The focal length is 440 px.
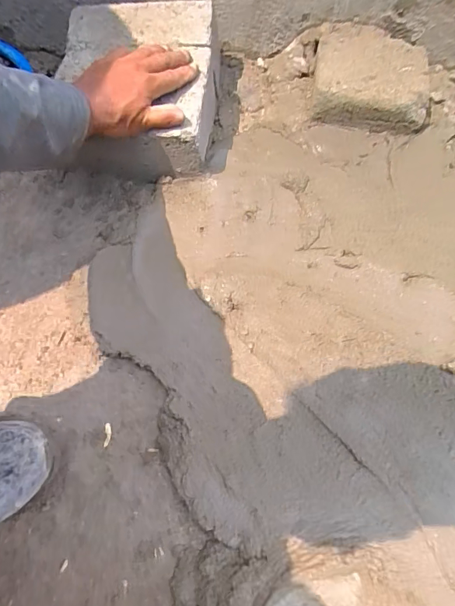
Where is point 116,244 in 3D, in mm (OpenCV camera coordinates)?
(-142, -75, 564)

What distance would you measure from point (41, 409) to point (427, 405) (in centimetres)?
43.5

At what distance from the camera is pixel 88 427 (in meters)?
0.506

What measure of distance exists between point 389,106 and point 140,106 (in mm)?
323

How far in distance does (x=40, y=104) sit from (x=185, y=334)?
27.4cm

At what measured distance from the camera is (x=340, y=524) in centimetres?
42.4

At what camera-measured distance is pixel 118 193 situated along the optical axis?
1.958 feet

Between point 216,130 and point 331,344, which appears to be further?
point 216,130

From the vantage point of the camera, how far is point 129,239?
56.0 cm

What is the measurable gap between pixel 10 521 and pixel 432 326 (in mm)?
515

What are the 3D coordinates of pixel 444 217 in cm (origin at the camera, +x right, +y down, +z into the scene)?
(27.8, -11.0, 56.4)

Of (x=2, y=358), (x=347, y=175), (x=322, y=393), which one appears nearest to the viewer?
(x=322, y=393)

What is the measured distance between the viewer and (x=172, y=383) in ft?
1.609

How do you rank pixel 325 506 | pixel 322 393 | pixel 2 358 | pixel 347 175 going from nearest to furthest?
1. pixel 325 506
2. pixel 322 393
3. pixel 2 358
4. pixel 347 175

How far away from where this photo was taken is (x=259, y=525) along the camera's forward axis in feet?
1.413

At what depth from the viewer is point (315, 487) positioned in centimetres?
44.4

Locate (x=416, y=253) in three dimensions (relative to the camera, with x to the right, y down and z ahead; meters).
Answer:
(0.232, -0.061, 0.541)

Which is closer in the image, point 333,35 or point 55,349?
point 55,349

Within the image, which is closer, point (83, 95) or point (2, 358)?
point (83, 95)

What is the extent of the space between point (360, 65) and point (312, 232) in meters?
0.246

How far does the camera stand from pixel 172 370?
496 mm

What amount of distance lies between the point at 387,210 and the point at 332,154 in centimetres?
10.9

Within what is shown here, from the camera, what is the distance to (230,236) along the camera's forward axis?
562 mm
